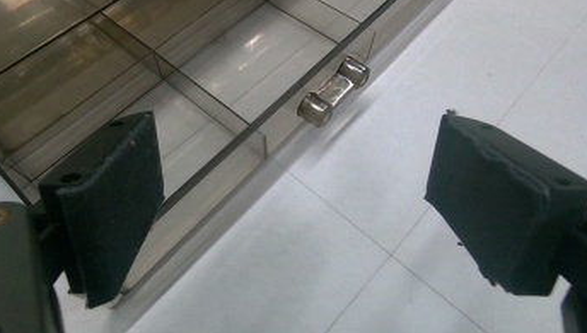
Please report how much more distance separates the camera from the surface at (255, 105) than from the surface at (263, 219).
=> It's 2.7 centimetres deeper.
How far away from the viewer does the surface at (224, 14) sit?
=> 19.3 centimetres, roughly.
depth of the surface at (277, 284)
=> The surface at (277, 284) sits about 12.7 centimetres away.
